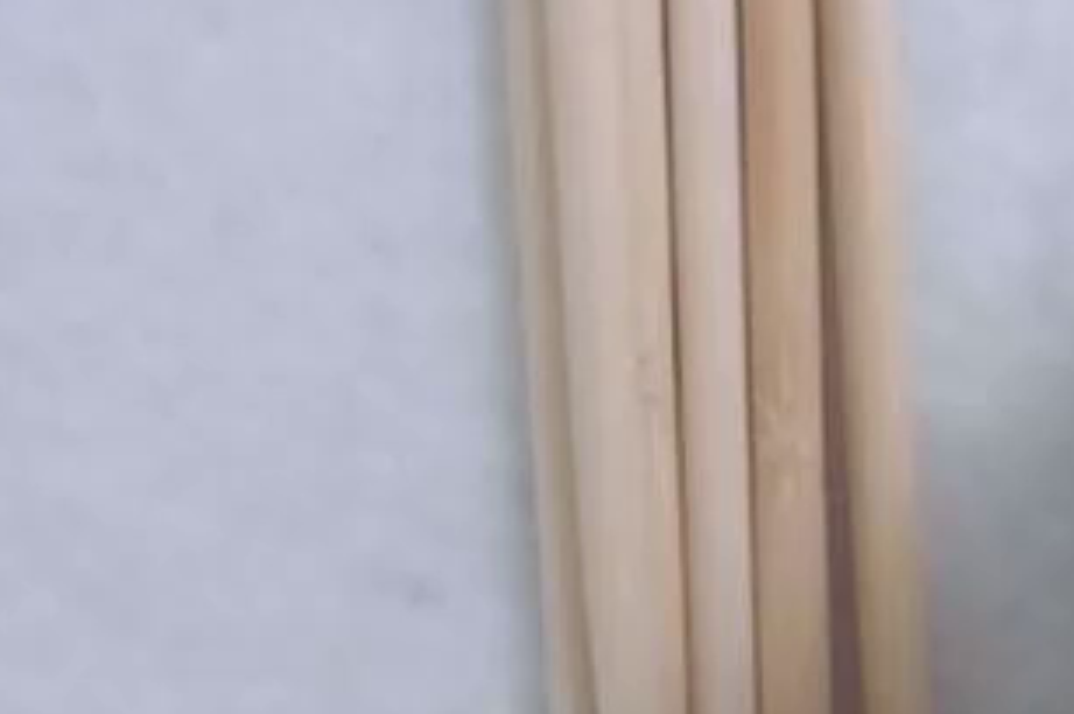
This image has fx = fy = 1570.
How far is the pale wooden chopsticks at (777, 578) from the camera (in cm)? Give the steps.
True size ≈ 3.0 cm
Edge pixels: (548, 590), (915, 571)
Apparent size = √((915 − 548)² + (590 − 571)²) = 367 px
Depth = focal length × true size ÷ apparent size = 1570 × 3.0 ÷ 367 = 12.8 cm
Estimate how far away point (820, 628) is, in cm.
13.0
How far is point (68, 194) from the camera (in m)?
0.13
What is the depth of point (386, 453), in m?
0.13
